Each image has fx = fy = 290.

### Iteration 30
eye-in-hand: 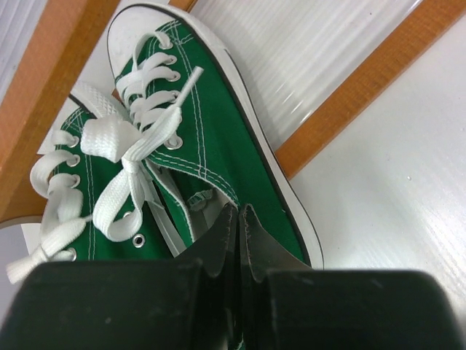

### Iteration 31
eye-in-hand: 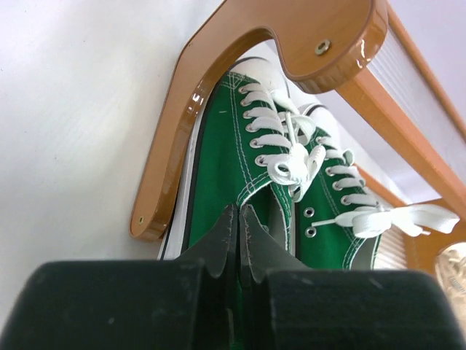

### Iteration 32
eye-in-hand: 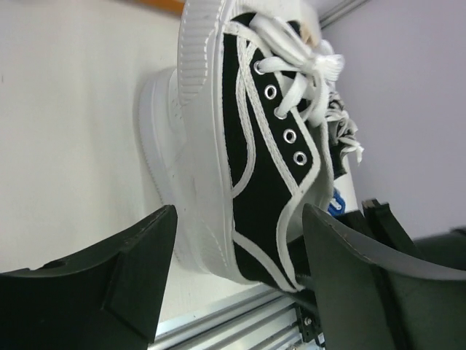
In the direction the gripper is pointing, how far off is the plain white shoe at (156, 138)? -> 17.5cm.
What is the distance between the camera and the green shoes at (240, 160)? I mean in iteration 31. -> 16.2cm.
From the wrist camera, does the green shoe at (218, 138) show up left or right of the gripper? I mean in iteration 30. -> Left.
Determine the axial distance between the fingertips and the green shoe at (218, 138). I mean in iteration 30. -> 3.9cm.
